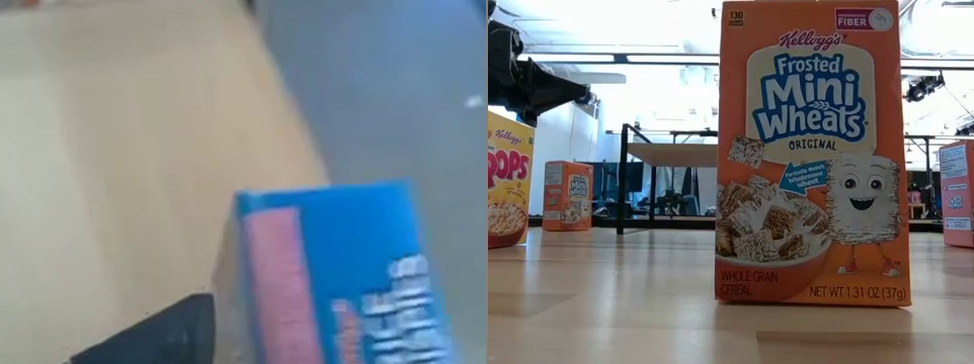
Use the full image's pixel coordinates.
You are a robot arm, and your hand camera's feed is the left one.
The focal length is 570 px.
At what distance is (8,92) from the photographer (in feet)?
0.905

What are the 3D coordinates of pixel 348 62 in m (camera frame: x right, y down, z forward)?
(0.317, -0.351, 1.677)

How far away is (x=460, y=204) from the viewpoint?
1.475 meters

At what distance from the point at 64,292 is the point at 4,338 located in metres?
0.026

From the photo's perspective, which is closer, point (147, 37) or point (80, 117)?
point (80, 117)

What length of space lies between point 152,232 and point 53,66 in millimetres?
97

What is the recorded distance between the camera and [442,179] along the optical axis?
1507 mm

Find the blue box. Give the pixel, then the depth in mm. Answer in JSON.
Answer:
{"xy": [354, 359], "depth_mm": 109}

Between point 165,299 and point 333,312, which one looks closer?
point 333,312

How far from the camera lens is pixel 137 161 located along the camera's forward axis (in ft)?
0.874

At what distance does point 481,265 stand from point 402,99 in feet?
1.753

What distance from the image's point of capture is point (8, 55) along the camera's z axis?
0.939ft

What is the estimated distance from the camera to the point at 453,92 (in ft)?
5.477

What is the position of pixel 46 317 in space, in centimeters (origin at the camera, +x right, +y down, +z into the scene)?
(-7.4, 5.2, 22.8)

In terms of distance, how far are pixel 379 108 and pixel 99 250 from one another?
1.451m

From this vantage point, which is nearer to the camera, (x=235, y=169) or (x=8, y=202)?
(x=8, y=202)

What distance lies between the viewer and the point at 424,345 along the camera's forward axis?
11.2cm

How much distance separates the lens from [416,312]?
0.116 m
